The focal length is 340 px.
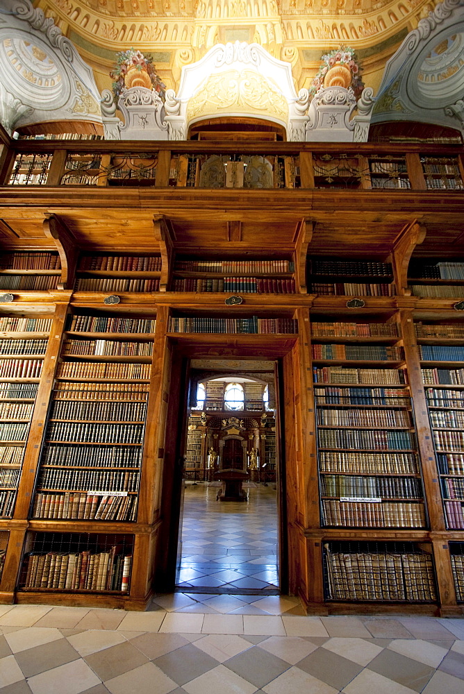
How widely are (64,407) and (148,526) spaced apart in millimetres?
1351

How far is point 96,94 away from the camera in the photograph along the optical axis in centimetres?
503

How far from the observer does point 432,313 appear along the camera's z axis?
3.53 m

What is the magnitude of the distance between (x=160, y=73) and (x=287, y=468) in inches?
219

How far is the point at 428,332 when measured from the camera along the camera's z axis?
11.4ft

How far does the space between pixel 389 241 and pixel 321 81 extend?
112 inches

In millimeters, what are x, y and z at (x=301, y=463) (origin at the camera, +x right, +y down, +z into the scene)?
(631, 1063, 3127)

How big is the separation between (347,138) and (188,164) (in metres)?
2.44

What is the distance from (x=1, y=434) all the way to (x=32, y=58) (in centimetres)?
501

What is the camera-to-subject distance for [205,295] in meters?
3.48

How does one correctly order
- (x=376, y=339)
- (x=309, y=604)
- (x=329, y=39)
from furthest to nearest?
(x=329, y=39) > (x=376, y=339) > (x=309, y=604)

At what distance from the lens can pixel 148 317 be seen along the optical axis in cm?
384

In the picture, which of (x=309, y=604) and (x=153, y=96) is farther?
(x=153, y=96)

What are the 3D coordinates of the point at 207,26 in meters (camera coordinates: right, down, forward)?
(-0.33, -4.33, 4.62)

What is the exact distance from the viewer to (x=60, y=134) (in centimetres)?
587

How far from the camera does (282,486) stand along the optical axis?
3598mm

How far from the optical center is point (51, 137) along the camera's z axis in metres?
5.91

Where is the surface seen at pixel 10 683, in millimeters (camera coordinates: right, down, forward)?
(-1177, 1791, 1821)

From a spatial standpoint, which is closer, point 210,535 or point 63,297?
point 63,297

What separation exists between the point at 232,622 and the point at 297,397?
1.88 meters

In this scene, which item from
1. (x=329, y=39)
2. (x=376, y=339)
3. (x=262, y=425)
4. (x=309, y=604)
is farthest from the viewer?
(x=262, y=425)

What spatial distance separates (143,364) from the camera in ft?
11.1

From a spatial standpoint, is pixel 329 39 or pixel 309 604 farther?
pixel 329 39
